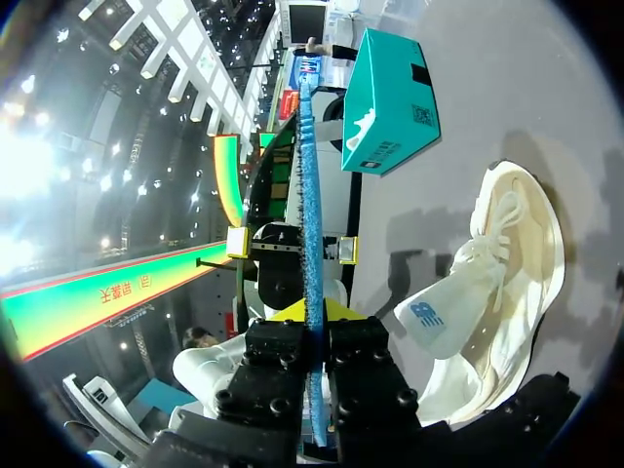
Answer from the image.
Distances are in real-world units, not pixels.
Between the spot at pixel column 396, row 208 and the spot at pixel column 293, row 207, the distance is 2.11 m.
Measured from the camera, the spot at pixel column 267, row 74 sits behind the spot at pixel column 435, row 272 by 6.16 m.
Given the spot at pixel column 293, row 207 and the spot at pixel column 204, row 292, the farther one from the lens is the spot at pixel column 204, row 292.
